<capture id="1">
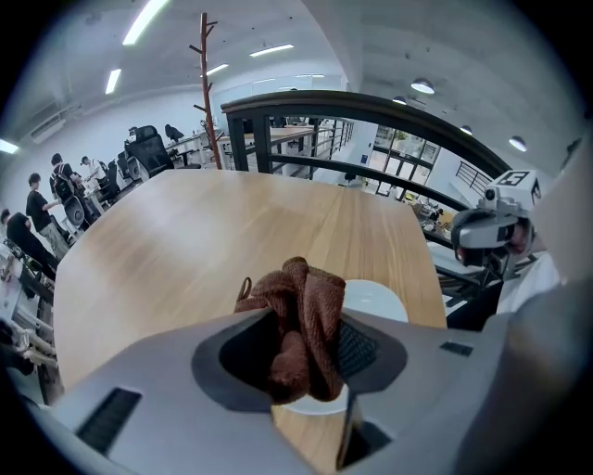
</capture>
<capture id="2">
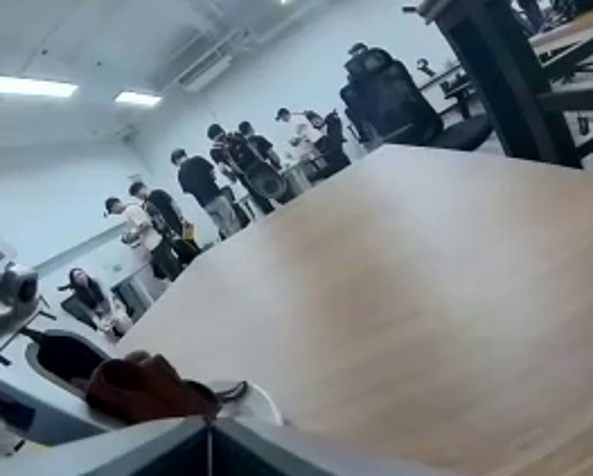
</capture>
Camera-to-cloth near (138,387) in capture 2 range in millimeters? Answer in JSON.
{"result_mm": 165}
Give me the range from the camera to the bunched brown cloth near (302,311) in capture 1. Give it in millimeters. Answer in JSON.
{"result_mm": 79}
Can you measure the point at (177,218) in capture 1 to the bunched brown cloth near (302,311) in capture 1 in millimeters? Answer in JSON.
{"result_mm": 378}
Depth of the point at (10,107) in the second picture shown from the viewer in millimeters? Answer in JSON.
{"result_mm": 2701}
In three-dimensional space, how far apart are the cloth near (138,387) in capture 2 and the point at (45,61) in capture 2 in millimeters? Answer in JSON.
{"result_mm": 4035}
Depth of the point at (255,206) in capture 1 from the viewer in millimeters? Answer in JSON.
{"result_mm": 317}
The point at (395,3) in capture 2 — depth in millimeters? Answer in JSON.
{"result_mm": 4631}
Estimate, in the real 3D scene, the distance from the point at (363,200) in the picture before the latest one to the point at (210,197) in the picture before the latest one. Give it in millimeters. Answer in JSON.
{"result_mm": 426}
